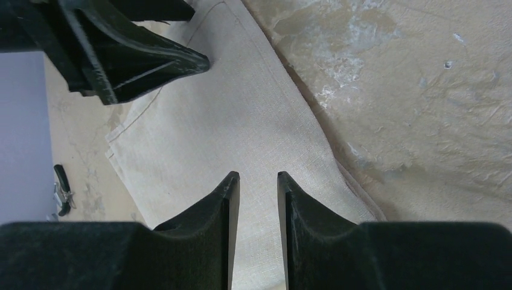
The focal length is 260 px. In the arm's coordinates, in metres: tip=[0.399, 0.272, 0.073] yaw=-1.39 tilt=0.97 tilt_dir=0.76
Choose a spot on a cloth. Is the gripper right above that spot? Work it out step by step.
Cloth: at (226, 121)
Spot straight below the gripper: (305, 162)
Error right in the image ≈ -0.078 m
Error up in the image ≈ 0.029 m
Image right, in the arm's axes = (cos(yaw), sin(yaw)) = (cos(-1.39), sin(-1.39)) = (0.180, -0.984)
Image up, in the arm's axes = (-sin(yaw), cos(yaw)) = (0.984, 0.180)
Move = error right × image right + error up × image up = -0.078 × (0.180, -0.984) + 0.029 × (0.984, 0.180) = (0.014, 0.082) m
Target = tip + move = (0.399, 0.272) + (0.014, 0.082) = (0.413, 0.354) m
Length of the move = √(0.014² + 0.082²) = 0.083 m
Lined up (within 0.02 m)? 0.083 ≥ 0.02, so no
